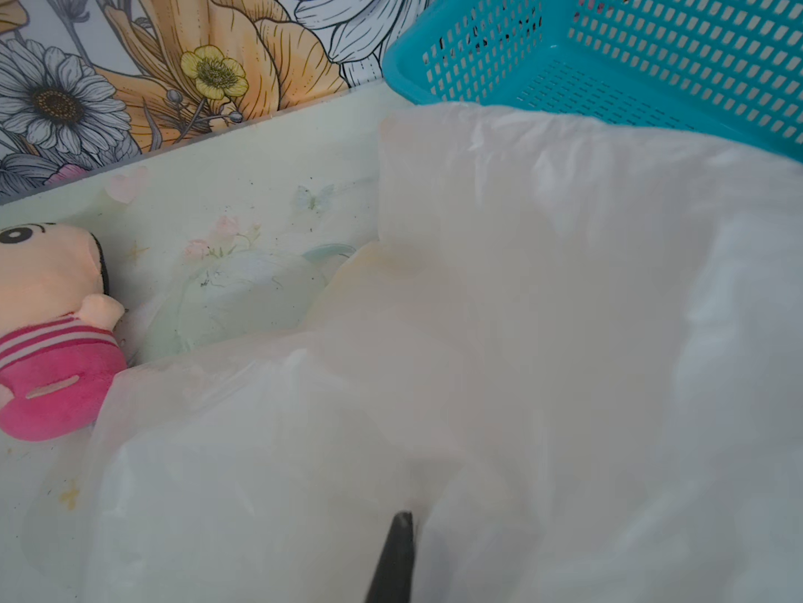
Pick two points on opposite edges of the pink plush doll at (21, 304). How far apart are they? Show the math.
Physical size ≈ 16.4 cm
Edges: (6, 229), (49, 438)
Size in the image = sqrt((49 - 6)^2 + (438 - 229)^2) = 213 px
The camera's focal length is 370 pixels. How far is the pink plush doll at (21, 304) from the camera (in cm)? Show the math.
Depth = focal length * physical size / size in the image = 370 * 16.4 / 213 = 28.5 cm
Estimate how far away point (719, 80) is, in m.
0.36
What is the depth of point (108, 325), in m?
0.32
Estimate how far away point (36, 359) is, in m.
0.28
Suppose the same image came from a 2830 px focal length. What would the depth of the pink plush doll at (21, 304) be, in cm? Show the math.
Depth = focal length * physical size / size in the image = 2830 * 16.4 / 213 = 217.9 cm
